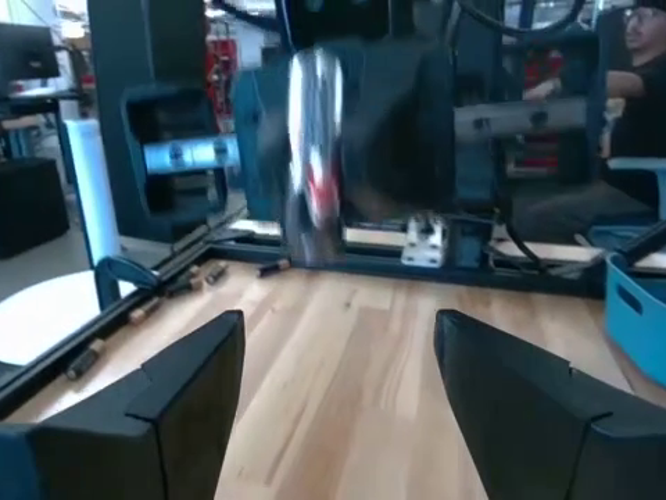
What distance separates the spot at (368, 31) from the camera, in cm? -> 18.0cm
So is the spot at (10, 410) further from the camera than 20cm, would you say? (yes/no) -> Yes
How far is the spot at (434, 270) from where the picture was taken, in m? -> 0.591m
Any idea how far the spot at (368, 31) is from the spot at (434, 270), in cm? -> 44.2cm
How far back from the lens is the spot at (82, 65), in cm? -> 362.0cm
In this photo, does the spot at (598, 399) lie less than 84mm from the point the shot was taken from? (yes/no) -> Yes
